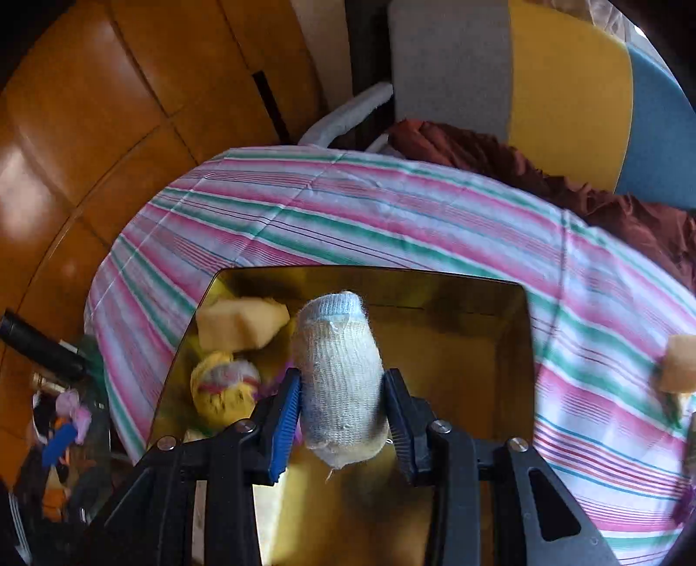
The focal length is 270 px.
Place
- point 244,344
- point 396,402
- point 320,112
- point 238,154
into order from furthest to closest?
point 320,112 → point 238,154 → point 244,344 → point 396,402

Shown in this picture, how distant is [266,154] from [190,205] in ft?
0.616

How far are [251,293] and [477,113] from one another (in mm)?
810

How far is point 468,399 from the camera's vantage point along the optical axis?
0.179 m

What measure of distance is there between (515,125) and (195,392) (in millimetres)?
921

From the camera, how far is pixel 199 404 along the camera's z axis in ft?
0.576

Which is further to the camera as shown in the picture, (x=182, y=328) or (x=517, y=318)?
(x=182, y=328)

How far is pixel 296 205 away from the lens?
34.9cm

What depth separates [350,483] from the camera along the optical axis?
16.8 centimetres

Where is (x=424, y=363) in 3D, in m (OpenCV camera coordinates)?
(0.064, 0.047, 0.201)

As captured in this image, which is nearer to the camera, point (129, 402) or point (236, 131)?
point (129, 402)

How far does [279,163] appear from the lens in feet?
1.427

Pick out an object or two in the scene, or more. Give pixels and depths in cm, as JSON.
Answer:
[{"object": "rolled white sock", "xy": [337, 374], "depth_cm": 10.2}]

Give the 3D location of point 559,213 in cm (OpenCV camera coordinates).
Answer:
(27.8, -11.7, 24.5)

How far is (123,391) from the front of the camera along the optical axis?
0.258 meters

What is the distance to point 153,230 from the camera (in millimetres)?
459

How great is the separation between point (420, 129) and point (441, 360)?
37.5 centimetres

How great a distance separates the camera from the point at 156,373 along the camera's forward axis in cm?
26.1
